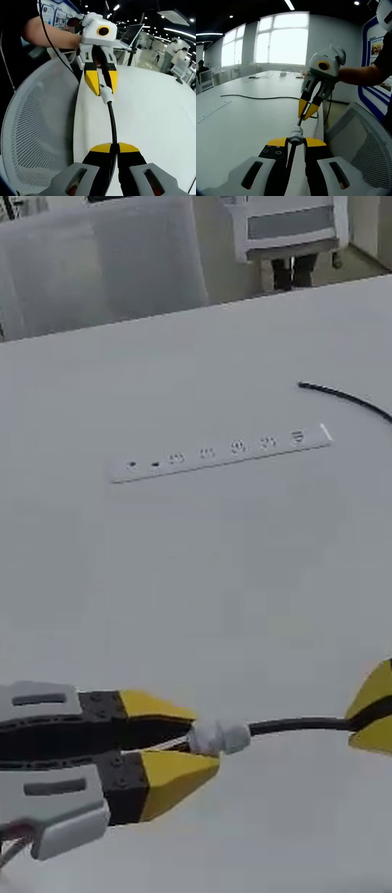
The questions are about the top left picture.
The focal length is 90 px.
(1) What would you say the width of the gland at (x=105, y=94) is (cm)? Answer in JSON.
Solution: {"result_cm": 1.9}
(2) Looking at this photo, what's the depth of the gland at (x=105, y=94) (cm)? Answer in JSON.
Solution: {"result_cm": 14.6}
